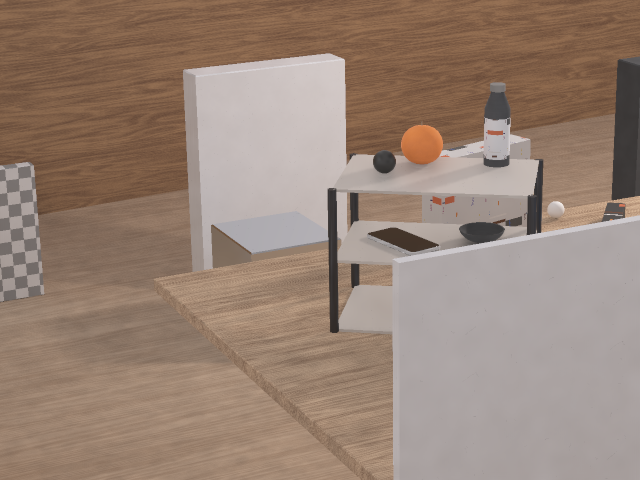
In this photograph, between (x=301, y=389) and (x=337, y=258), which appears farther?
(x=337, y=258)

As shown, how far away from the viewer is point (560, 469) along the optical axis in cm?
236.4

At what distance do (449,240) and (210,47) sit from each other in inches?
144.36

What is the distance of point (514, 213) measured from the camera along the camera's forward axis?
11.322 feet

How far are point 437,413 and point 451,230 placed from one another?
843mm

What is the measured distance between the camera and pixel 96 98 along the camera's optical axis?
6.257 m

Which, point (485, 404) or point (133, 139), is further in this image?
point (133, 139)

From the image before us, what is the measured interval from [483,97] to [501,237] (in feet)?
14.372

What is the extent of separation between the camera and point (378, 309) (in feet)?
9.853

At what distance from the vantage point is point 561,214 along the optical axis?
3.548 metres

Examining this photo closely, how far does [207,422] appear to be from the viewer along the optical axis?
4329mm

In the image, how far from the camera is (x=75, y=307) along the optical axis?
205.94 inches

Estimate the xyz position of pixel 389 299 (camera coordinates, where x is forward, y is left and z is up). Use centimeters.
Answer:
(305.5, -14.0, -12.0)

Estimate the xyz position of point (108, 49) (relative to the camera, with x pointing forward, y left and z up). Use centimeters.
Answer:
(622.7, 87.0, 78.3)

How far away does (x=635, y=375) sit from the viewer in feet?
7.799

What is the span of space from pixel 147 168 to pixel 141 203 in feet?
0.547

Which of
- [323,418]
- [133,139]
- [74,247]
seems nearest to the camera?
[323,418]
